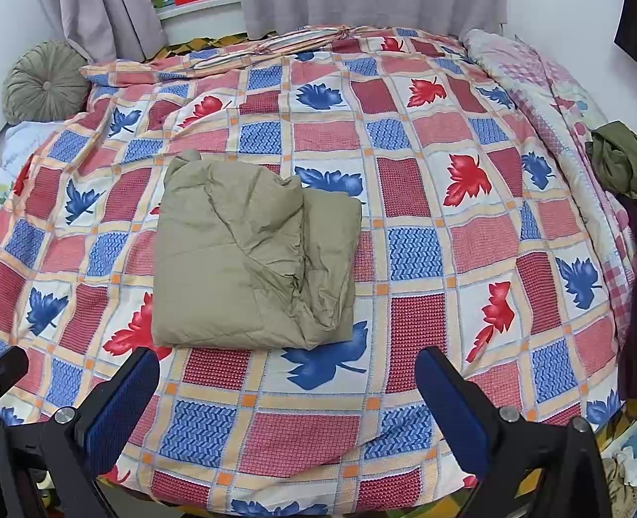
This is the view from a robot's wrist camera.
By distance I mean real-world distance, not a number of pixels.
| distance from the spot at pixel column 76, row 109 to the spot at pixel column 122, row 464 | 1115 millimetres |
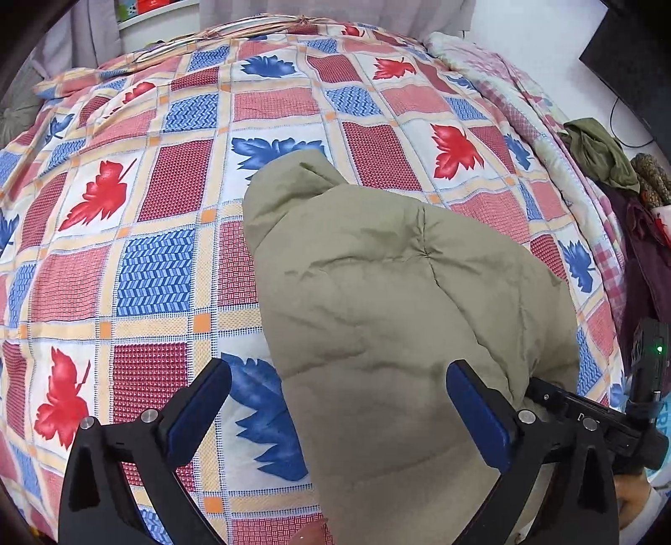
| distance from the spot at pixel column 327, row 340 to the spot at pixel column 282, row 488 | 151 millimetres |
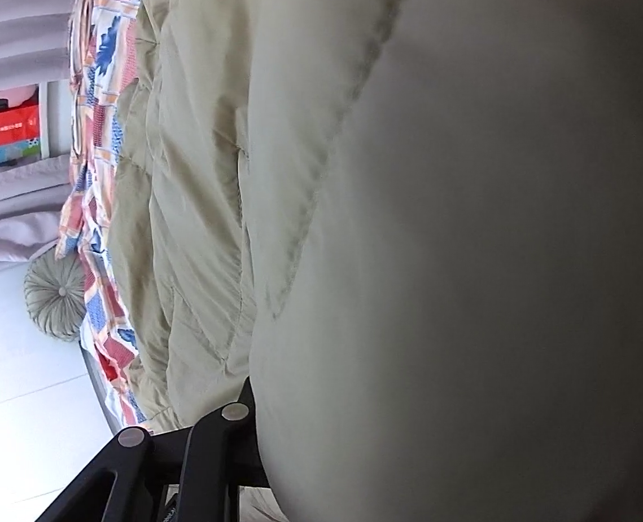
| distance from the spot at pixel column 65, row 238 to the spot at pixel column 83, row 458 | 766 millimetres |
